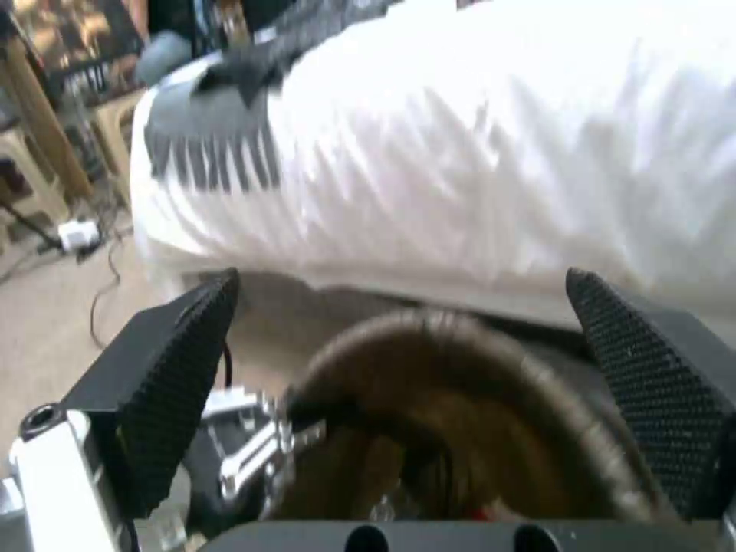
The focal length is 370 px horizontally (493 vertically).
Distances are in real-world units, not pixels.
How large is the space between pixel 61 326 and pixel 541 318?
1.653 m

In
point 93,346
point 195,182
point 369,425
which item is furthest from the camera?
point 93,346

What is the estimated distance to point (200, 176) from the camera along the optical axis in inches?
32.16

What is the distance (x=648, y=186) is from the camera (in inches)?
14.36

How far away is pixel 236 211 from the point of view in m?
0.801

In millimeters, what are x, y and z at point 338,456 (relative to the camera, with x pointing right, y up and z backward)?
(-28, -118, -322)

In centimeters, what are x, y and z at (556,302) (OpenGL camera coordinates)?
(24.6, -2.7, -49.0)

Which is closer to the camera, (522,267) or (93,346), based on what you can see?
(522,267)

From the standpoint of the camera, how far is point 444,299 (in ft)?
2.046

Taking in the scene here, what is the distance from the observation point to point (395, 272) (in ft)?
2.152

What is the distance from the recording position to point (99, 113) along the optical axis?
199.9 cm

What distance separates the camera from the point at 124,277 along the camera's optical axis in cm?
153.1

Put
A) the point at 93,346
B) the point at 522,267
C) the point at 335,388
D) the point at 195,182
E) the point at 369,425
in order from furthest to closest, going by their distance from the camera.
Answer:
the point at 93,346 → the point at 195,182 → the point at 522,267 → the point at 369,425 → the point at 335,388

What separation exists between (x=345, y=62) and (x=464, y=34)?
0.631 ft

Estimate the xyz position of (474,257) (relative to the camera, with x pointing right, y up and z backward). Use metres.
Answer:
(0.149, 0.019, -0.532)

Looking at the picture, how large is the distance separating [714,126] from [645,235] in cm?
9.0

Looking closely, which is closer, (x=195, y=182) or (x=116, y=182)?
(x=195, y=182)

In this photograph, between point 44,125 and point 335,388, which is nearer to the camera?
point 335,388

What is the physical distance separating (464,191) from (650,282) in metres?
0.221

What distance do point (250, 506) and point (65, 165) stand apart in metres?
2.994

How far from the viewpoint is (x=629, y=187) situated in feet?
1.232

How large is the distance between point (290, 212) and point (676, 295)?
589mm

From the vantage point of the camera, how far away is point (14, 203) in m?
2.271
